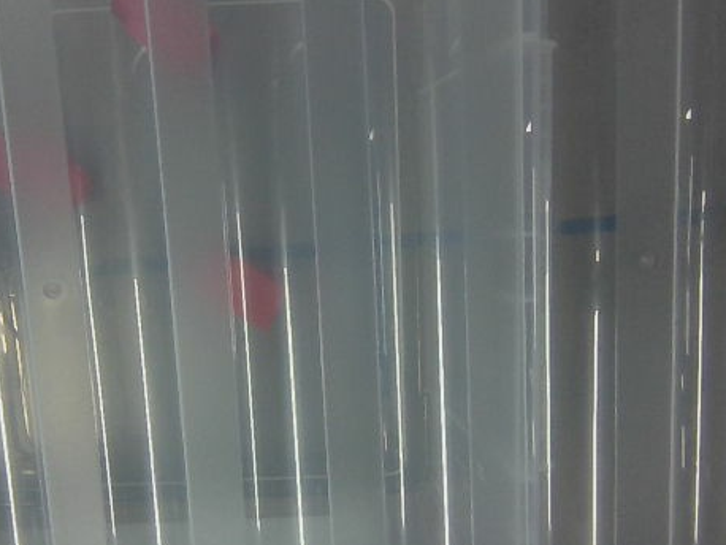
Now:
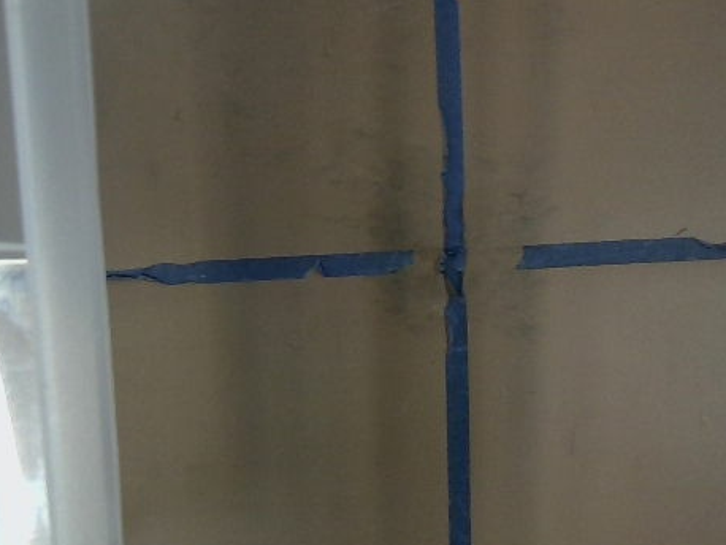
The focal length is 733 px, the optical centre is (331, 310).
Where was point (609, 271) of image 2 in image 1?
out of view
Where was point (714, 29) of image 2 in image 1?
out of view
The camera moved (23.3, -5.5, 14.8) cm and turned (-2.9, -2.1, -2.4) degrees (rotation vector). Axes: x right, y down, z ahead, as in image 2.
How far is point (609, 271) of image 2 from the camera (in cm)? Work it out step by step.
Match in image 1: out of view, so can't triangulate
Estimated depth ≈ 31.5 cm
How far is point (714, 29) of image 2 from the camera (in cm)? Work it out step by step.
Match in image 1: out of view, so can't triangulate
Estimated depth ≈ 29.4 cm
